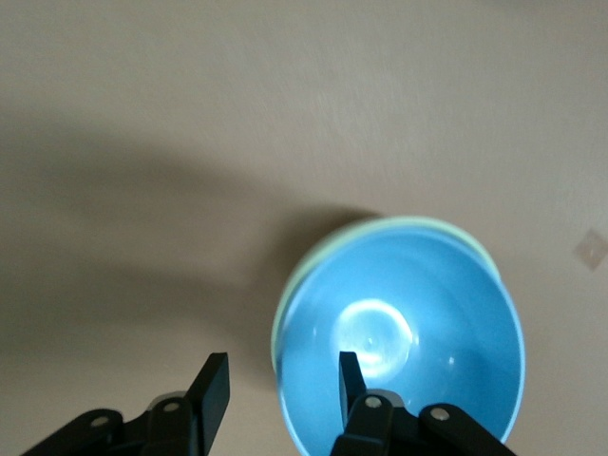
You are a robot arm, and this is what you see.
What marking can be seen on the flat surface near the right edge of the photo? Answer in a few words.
A small brownish diamond-shaped patch

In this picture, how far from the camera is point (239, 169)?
approximately 212 mm

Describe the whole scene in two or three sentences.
A shiny blue bowl sits nested in a pale green one on a plain beige surface, with soft shadows stretching to the left. Two black gripper fingers reach in from the bottom edge, one of them overlapping the blue bowl. A small brownish patch is visible on the surface at the right.

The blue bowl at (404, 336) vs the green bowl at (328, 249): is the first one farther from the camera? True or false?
true

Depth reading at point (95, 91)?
approximately 188 mm

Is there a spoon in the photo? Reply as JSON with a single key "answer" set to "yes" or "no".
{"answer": "no"}

